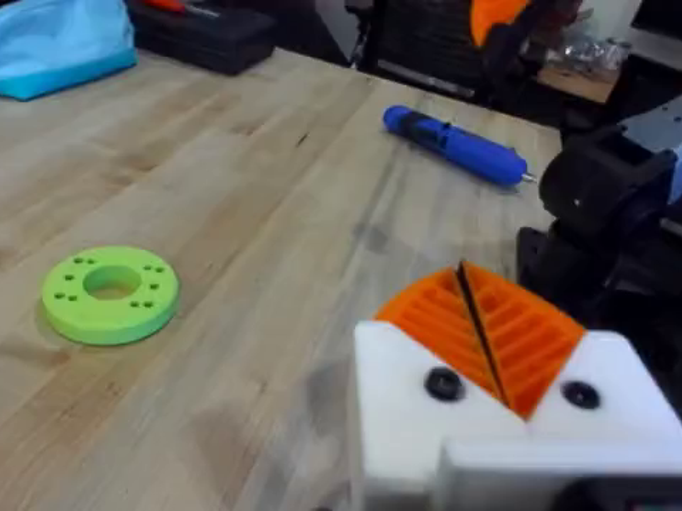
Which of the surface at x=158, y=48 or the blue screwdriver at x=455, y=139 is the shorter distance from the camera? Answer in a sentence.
For the surface at x=158, y=48 versus the blue screwdriver at x=455, y=139, closer to the camera is the blue screwdriver at x=455, y=139.
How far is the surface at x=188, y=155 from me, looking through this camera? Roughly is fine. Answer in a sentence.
The camera sees the surface at x=188, y=155 at a depth of 57 cm.
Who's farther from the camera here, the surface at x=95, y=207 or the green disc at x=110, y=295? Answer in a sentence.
Of the pair the surface at x=95, y=207 and the green disc at x=110, y=295, the one farther out is the surface at x=95, y=207.
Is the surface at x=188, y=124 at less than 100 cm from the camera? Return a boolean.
True
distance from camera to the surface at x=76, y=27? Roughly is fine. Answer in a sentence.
From where the picture was taken, the surface at x=76, y=27 is about 63 cm away.
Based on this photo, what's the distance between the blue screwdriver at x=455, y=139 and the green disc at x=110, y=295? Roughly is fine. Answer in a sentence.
The blue screwdriver at x=455, y=139 and the green disc at x=110, y=295 sit about 46 cm from each other.
